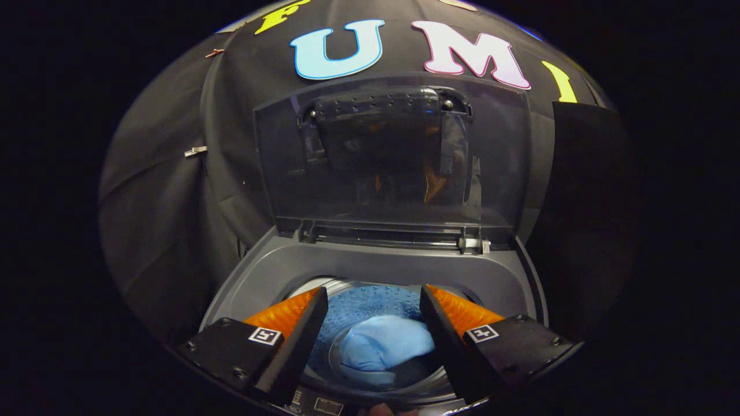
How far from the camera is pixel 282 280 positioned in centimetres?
24.3

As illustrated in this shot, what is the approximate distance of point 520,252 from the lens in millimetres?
174

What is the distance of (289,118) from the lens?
0.612 ft

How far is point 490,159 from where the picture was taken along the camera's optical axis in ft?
0.55

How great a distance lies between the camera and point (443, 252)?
20.7 centimetres

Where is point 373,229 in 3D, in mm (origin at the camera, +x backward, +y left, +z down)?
(-238, 2, 19)

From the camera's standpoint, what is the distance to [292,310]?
0.330ft

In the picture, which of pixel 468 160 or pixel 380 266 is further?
pixel 380 266

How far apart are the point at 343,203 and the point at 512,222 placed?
0.708 feet

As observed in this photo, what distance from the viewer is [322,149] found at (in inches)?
7.82

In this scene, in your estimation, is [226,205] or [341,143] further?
[226,205]

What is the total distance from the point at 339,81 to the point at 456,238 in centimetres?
25.2

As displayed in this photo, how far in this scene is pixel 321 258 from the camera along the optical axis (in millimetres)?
248

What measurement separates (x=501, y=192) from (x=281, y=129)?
28.0cm

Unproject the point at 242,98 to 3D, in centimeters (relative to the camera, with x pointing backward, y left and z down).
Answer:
(-40.3, 46.1, -47.0)

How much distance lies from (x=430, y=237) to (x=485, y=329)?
0.17 m

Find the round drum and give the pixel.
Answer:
(370, 304)

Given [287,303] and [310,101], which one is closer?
[287,303]
